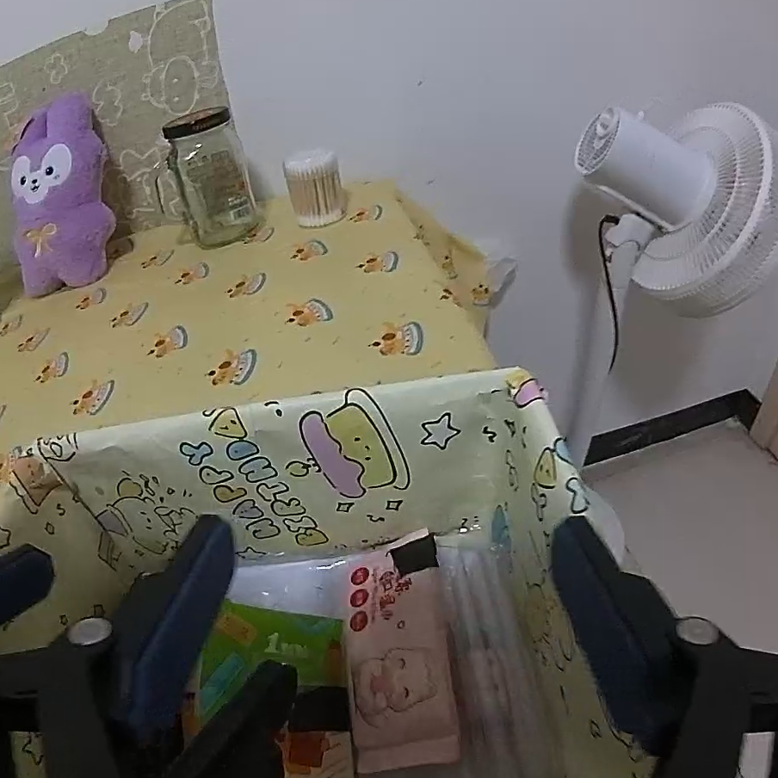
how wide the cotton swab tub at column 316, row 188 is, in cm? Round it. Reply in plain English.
Side to side, the width of the cotton swab tub at column 316, row 188 is about 6 centimetres.

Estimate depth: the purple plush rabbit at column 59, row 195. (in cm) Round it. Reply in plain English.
In this image, the depth of the purple plush rabbit at column 59, row 195 is roughly 47 centimetres.

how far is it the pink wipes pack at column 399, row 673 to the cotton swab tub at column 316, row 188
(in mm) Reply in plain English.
The distance of the pink wipes pack at column 399, row 673 from the cotton swab tub at column 316, row 188 is about 470 millimetres.

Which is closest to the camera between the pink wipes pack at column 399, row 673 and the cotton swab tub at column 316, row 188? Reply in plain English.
Between the pink wipes pack at column 399, row 673 and the cotton swab tub at column 316, row 188, the one more in the foreground is the pink wipes pack.

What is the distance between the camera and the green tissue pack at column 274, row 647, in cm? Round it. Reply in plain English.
In this image, the depth of the green tissue pack at column 274, row 647 is roughly 17 centimetres.

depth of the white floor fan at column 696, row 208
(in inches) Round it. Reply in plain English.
The white floor fan at column 696, row 208 appears at a camera distance of 21 inches.

